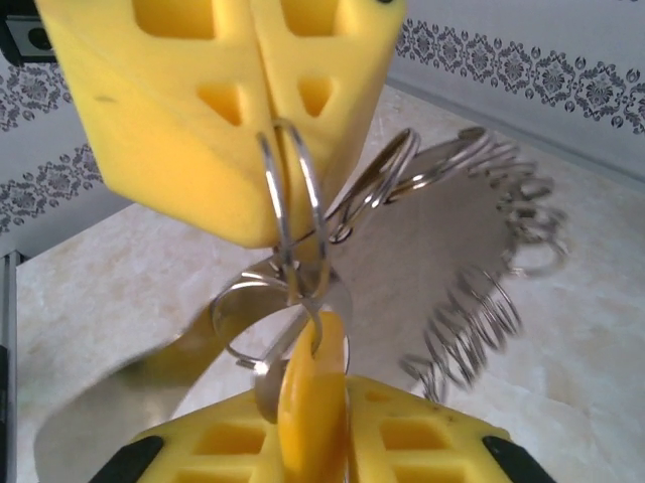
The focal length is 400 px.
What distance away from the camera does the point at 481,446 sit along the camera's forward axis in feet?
0.199

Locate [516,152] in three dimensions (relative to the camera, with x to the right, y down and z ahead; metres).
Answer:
(0.262, -0.126, 0.532)

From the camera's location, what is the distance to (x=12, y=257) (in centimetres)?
65.0

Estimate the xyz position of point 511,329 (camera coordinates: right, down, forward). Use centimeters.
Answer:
(17.7, 7.9, 37.0)

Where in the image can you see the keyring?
[293, 201]

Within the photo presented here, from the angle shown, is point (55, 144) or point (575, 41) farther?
point (55, 144)

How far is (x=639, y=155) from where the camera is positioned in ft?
1.520

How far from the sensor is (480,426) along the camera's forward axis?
0.220 ft

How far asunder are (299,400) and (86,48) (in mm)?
55

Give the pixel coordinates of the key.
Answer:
(313, 377)

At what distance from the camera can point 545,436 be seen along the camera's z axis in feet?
1.003

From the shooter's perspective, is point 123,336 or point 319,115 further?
point 123,336

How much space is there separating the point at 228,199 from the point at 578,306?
410 mm

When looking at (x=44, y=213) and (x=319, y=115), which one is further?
(x=44, y=213)

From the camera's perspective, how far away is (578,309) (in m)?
0.367

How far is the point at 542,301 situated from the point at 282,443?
0.389 metres

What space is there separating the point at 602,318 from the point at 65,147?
745mm

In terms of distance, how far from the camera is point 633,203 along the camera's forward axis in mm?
432

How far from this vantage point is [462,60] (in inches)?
24.19
